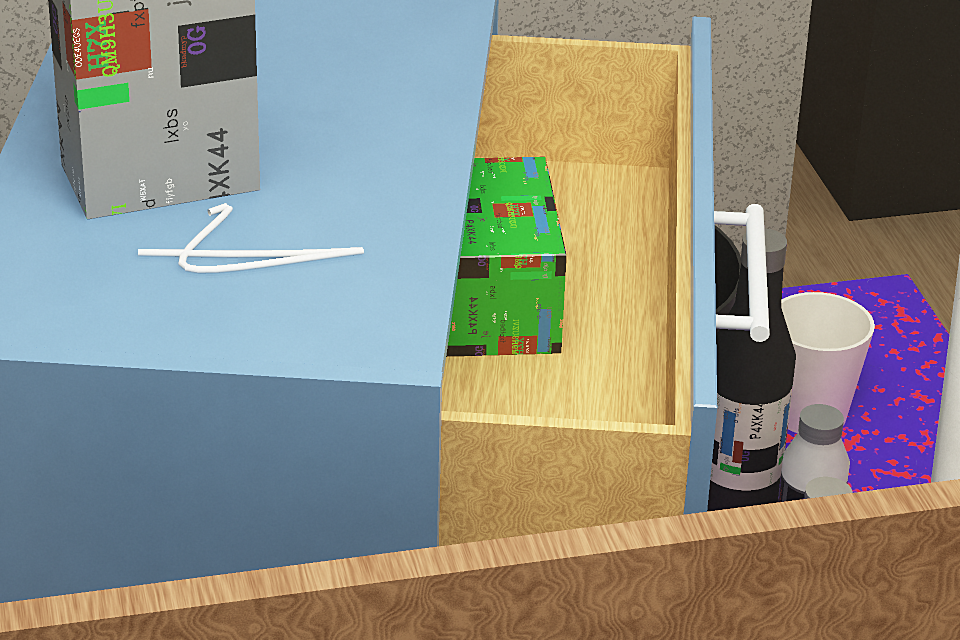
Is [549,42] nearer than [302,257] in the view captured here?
No

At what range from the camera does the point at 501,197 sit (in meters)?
1.492

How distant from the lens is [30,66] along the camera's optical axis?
2108 mm

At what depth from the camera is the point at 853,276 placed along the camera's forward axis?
3763 millimetres

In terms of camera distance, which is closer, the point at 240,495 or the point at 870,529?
the point at 870,529

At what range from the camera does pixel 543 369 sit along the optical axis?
1.468 meters

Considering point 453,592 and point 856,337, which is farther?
point 856,337

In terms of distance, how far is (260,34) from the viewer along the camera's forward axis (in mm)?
1545

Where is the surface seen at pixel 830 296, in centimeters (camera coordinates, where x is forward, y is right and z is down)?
(187.7, 26.7, -1.8)

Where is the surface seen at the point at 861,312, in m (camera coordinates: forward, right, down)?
(1.863, 0.288, -0.006)

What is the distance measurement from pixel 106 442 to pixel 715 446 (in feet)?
1.945

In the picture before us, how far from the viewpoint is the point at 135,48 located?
1.311 metres

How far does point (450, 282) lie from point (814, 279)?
8.180 feet

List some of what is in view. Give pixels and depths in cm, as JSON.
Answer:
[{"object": "bottle", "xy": [753, 395], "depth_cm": 170.5}, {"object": "cup", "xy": [826, 350], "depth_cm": 181.6}]

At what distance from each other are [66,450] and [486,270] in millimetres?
291

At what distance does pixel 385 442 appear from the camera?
125.8cm

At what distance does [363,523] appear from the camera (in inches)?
50.73

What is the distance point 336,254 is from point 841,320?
65.4cm
